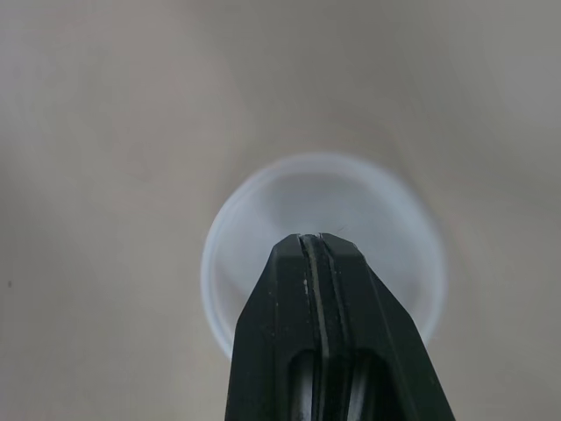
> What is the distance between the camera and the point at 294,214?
~110 millimeters
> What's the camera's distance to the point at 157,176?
~117 millimeters
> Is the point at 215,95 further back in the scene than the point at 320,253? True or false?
True
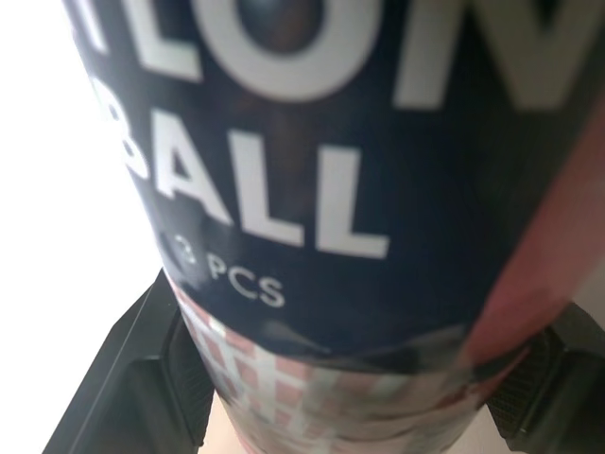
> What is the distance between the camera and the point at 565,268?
~45 millimeters
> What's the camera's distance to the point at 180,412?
~61 millimeters
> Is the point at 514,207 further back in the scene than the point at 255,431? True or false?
False
